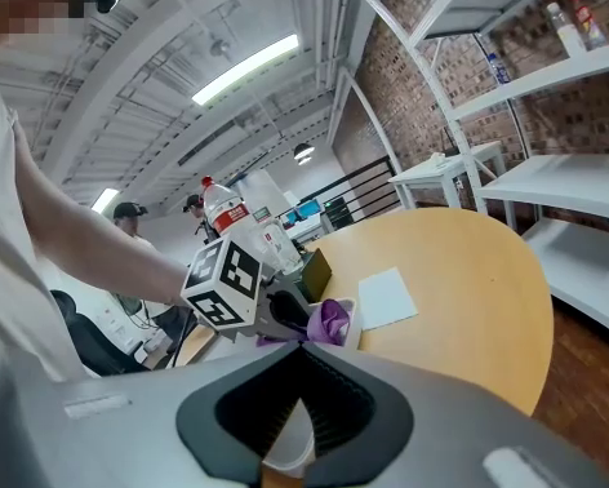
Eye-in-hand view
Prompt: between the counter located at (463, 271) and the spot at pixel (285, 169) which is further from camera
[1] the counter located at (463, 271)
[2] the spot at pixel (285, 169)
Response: [2] the spot at pixel (285, 169)

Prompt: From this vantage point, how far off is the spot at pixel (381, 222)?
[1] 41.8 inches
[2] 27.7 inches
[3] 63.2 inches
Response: [2] 27.7 inches

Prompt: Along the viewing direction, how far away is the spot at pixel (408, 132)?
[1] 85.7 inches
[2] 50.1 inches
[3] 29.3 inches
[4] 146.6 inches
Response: [1] 85.7 inches

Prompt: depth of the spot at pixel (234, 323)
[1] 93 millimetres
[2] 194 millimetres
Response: [2] 194 millimetres

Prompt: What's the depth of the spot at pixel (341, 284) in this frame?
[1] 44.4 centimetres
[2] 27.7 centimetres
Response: [1] 44.4 centimetres

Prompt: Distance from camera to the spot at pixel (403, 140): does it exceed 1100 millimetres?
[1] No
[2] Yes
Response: [2] Yes

